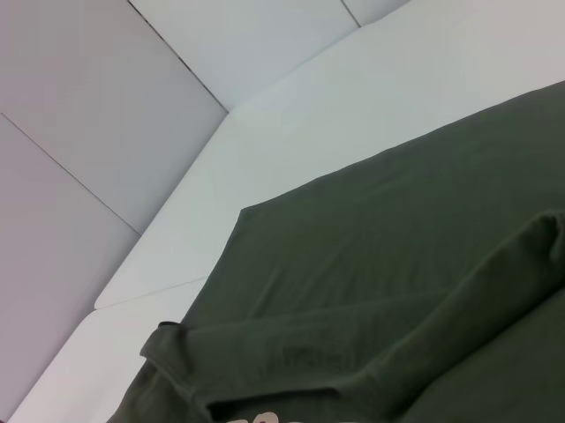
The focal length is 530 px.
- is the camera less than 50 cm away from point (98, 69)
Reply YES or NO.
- NO
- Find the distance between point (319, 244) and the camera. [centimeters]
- 54.6 cm
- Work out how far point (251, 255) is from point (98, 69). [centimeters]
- 63.4 cm
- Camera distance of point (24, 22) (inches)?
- 38.6 in
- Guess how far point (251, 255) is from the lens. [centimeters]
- 64.5 cm
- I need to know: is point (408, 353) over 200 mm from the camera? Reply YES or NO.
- YES
